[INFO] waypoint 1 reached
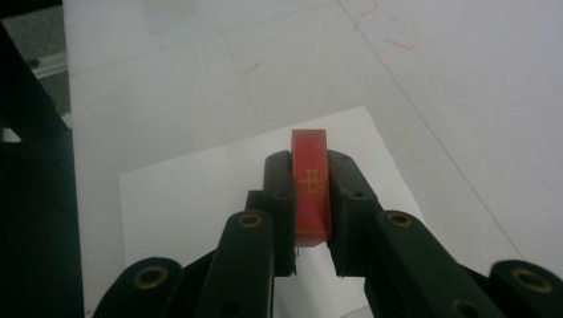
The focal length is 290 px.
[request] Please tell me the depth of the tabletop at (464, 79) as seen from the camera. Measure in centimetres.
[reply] Approx. 18.4 cm
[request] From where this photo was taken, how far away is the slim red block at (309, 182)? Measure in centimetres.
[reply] Approx. 9.0 cm
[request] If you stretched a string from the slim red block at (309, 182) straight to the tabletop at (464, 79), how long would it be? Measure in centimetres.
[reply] Approx. 15.5 cm
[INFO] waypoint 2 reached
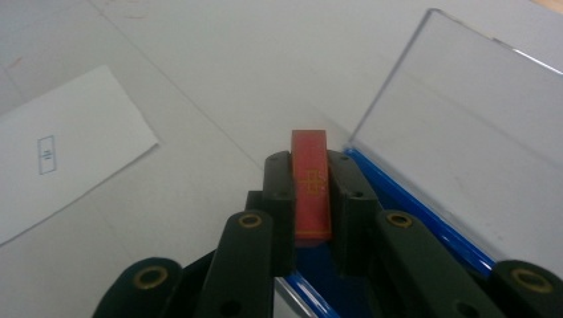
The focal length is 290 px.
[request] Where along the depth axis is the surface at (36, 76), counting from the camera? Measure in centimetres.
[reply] Approx. 23.1 cm
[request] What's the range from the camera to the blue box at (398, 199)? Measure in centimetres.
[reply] Approx. 16.1 cm
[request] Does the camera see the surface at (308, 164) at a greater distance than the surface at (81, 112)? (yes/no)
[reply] No
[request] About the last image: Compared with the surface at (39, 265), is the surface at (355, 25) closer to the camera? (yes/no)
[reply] No
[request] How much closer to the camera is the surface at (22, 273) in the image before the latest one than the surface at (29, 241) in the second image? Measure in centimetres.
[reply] 2.4 cm
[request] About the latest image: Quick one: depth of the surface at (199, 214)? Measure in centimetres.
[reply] Approx. 17.5 cm
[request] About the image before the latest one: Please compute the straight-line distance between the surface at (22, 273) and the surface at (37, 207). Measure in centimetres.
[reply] Approx. 4.6 cm
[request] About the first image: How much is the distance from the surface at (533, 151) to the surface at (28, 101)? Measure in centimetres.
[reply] Approx. 43.7 cm
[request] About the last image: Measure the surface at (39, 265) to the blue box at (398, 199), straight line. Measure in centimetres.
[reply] Approx. 20.6 cm
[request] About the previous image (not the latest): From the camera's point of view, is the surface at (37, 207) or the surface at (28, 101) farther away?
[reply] The surface at (28, 101)
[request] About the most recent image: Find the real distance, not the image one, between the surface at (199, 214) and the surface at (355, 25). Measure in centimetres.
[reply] Approx. 20.8 cm
